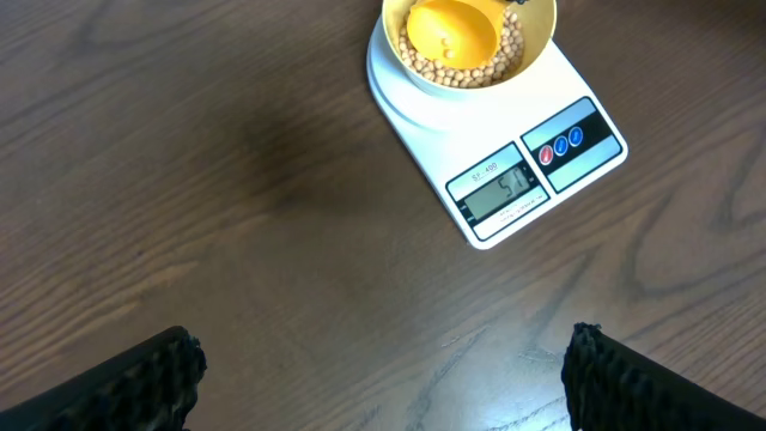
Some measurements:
distance left right from fingers to the white digital kitchen scale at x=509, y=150?
a) right by 99 mm
b) left by 99 mm
a)
Tell me the sideways offset of the bowl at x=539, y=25 relative to the end effector.
a) right by 112 mm
b) left by 112 mm
a)
Would the gripper have to move left or right to meet the display at x=509, y=184?
a) left
b) right
b)
distance from fingertips to the yellow scoop?
a) 161 mm
b) 255 mm
b)
how far in front of the tool tip is the display at x=509, y=184, along the approach
a) 113 mm
b) 220 mm
b)
Camera frame question: should the TCP go up or down to point at the bowl?
a) up
b) down
a)
